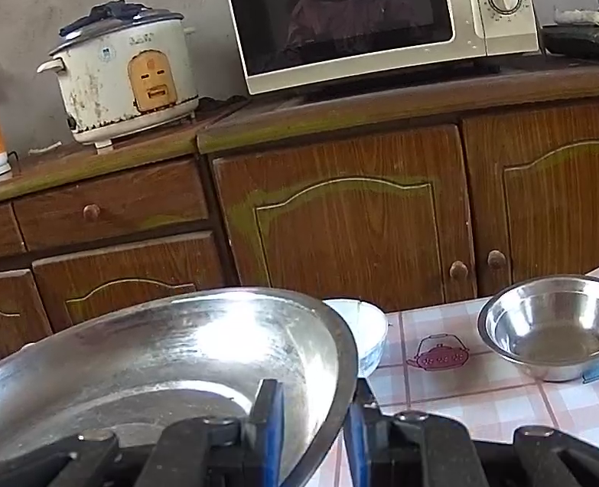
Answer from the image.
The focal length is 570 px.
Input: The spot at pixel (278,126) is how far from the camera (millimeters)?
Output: 821
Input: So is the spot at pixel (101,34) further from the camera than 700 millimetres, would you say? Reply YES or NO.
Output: YES
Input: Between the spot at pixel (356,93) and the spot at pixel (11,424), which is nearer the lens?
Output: spot at pixel (11,424)
